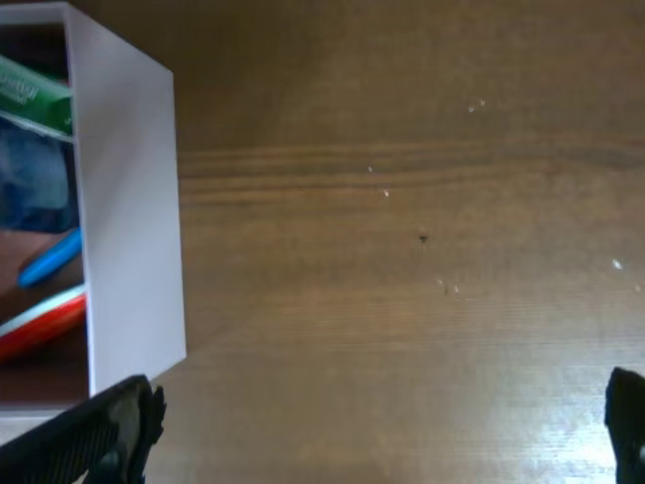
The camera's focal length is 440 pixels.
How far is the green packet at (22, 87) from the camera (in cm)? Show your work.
True size ≈ 2.3 cm
Edges: (12, 115), (30, 69)
Size in the image = sqrt((30 - 12)^2 + (115 - 69)^2) = 49 px
Distance = focal length * true size / size in the image = 440 * 2.3 / 49 = 20.7 cm
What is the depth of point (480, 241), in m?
0.276
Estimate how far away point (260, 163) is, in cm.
28.4
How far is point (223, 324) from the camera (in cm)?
29.2
